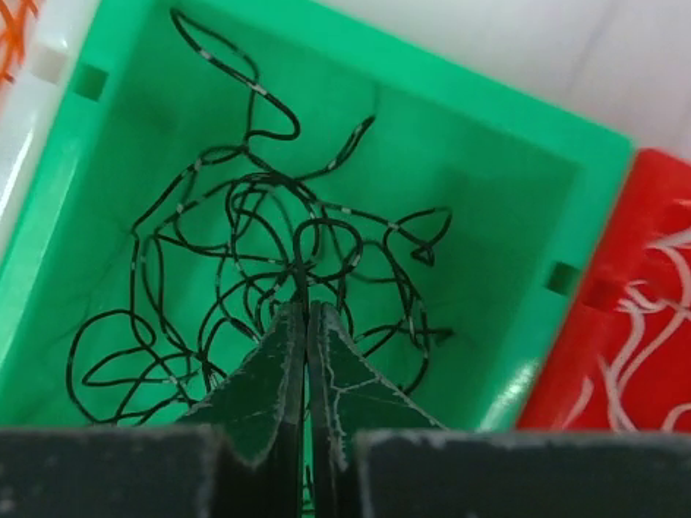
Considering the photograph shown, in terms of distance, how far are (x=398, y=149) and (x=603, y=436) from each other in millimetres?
177

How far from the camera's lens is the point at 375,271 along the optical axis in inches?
8.40

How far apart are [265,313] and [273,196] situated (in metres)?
0.039

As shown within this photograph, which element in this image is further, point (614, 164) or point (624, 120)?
point (624, 120)

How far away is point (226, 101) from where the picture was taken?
19.6 cm

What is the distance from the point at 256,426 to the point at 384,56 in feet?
0.292

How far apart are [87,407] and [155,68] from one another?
118 mm

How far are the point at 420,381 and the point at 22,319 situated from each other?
0.356 feet

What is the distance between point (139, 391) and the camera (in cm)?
21.0

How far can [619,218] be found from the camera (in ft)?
0.477

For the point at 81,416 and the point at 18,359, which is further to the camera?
the point at 81,416

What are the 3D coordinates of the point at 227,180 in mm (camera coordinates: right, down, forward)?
(-39, -26, 204)

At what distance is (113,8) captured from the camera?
12.8cm

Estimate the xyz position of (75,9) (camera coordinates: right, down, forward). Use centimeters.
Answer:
(-5.7, -5.3, 12.8)

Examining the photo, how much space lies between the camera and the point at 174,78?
0.514 feet

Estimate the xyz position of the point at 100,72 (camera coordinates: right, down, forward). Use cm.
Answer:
(-5.2, -3.9, 13.0)

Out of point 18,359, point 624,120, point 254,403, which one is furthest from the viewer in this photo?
point 624,120

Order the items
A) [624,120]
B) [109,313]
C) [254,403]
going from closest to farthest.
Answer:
[254,403] < [109,313] < [624,120]

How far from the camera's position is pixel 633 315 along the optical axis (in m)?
0.194

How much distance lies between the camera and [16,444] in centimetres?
3.3

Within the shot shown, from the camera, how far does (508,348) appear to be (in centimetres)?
14.7

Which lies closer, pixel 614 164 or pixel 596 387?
pixel 614 164

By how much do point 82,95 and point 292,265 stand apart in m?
0.095
